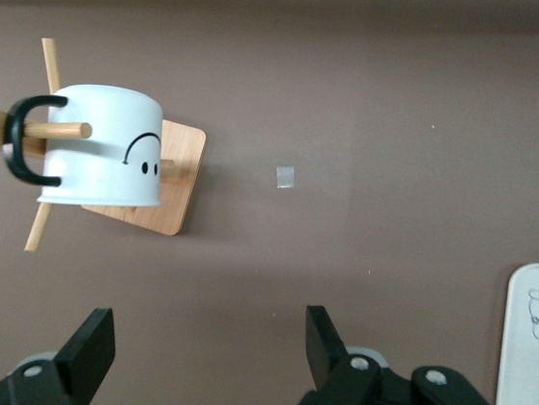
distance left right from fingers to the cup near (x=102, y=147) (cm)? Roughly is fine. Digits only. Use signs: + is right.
-8
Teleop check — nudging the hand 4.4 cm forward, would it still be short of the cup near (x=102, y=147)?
Yes
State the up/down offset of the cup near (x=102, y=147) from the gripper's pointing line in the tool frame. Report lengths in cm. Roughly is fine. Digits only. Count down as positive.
-7
